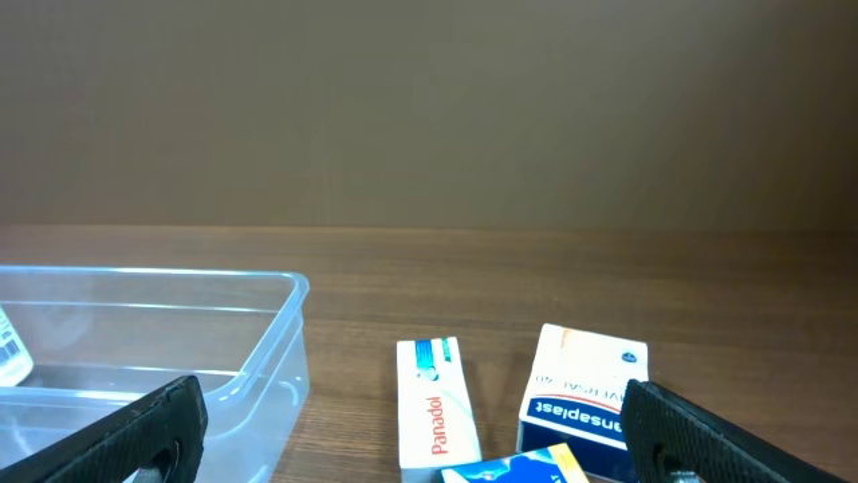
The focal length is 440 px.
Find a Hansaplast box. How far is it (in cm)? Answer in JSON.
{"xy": [582, 395], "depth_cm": 30.0}
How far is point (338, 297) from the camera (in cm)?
48.3
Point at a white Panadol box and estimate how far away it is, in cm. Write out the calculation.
Pixel: (436, 416)
Edge pixels: (397, 406), (469, 400)
Size in pixels = √((469 - 397)² + (406 - 400)²) = 72 px
Real size ≈ 5.2 cm
Depth = focal length · real size / size in pixels = 440 · 5.2 / 72 = 31.8 cm
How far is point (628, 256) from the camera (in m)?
0.549
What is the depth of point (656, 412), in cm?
8.4
